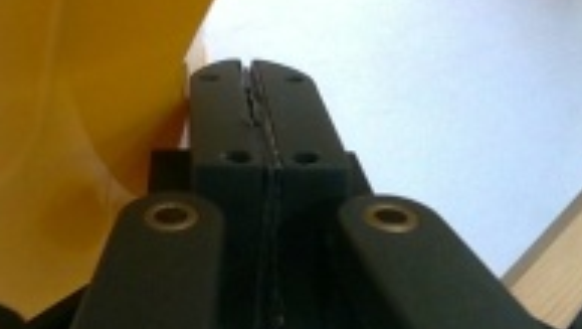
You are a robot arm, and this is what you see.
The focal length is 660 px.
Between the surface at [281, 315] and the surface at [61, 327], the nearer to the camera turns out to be the surface at [61, 327].
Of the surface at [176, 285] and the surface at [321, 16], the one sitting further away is the surface at [321, 16].
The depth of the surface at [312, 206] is 88 mm.
